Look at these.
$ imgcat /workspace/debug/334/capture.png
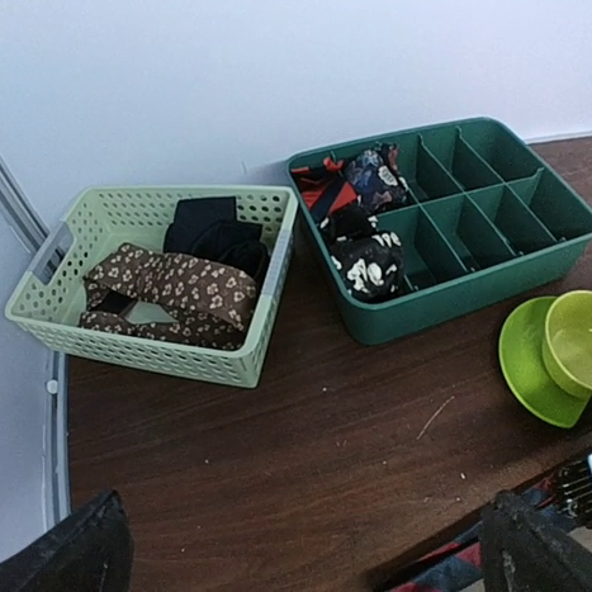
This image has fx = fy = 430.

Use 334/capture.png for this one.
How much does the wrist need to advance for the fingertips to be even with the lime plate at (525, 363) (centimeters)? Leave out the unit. 26.2
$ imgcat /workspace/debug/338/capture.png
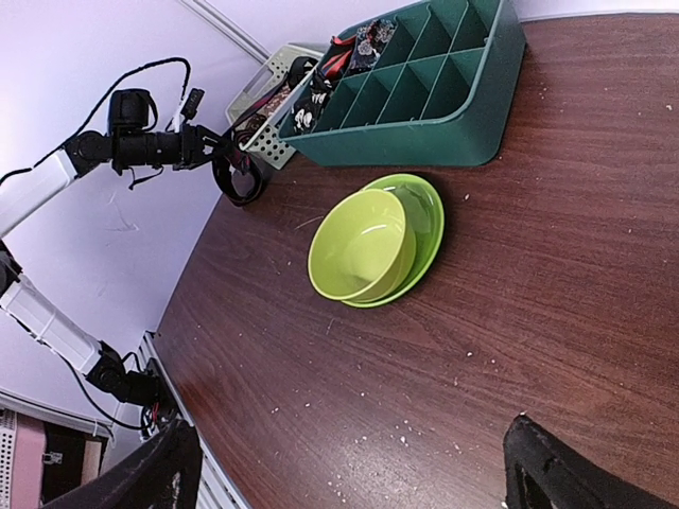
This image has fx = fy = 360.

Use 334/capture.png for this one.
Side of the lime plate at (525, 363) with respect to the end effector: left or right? right
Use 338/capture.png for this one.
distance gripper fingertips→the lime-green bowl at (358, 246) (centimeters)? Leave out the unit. 29.4
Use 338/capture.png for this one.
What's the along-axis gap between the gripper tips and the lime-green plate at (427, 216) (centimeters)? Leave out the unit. 26.5
